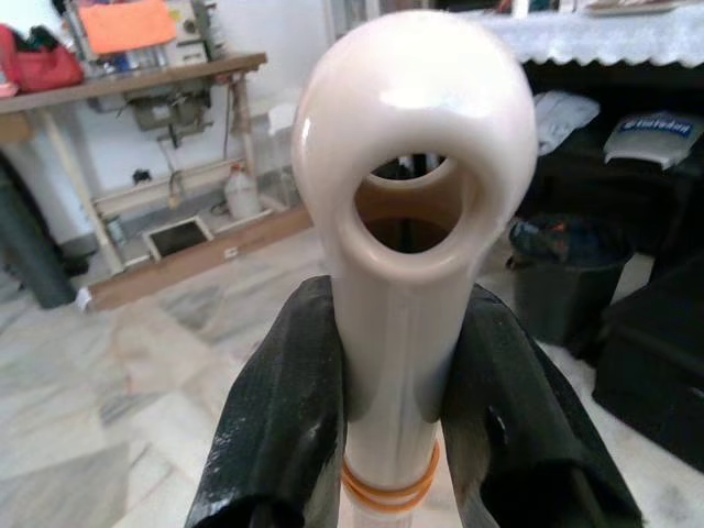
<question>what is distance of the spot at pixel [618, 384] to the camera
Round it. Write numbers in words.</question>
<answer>ninety-two centimetres</answer>
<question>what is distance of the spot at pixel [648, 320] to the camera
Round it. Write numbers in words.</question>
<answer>eighty-seven centimetres</answer>
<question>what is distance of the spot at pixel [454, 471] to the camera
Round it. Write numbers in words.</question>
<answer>seven centimetres</answer>
